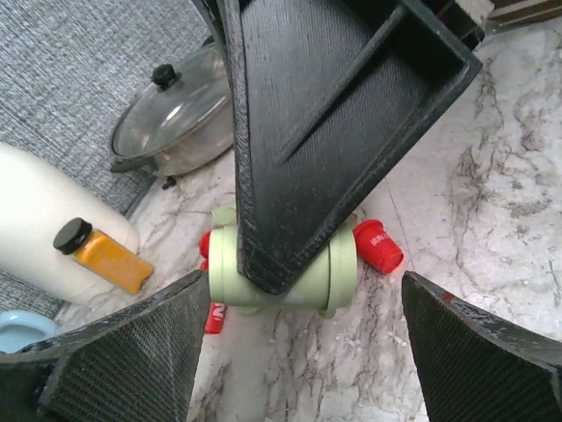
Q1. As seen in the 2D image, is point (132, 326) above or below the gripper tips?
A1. Point (132, 326) appears below the gripper tips in the 2D image.

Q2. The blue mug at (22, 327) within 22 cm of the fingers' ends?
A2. no

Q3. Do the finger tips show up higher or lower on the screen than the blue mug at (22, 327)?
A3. The finger tips are higher in the picture.

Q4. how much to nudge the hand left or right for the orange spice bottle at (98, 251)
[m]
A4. Probably 0.231 m left.

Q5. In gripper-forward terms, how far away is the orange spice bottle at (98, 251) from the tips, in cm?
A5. 17.3 cm forward.

